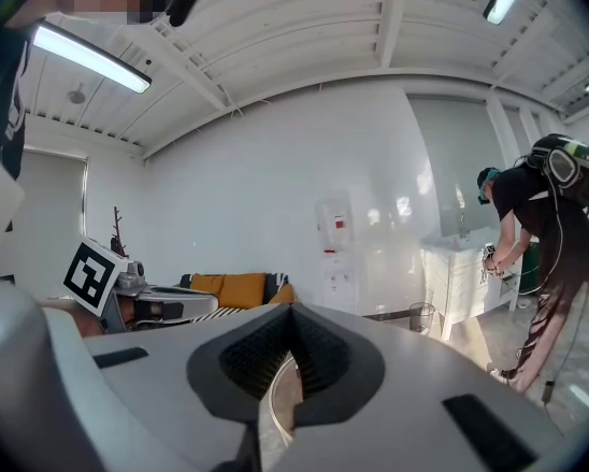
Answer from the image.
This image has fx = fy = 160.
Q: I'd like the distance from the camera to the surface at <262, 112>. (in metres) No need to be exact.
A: 1.6 m
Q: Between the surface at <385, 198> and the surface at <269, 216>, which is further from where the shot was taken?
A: The surface at <269, 216>
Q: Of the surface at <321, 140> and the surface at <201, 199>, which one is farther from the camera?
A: The surface at <201, 199>
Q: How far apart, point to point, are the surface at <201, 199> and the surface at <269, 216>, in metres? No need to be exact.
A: 1.0 m
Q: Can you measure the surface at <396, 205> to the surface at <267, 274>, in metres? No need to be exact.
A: 1.5 m
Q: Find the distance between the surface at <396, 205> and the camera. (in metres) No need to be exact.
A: 1.4 m
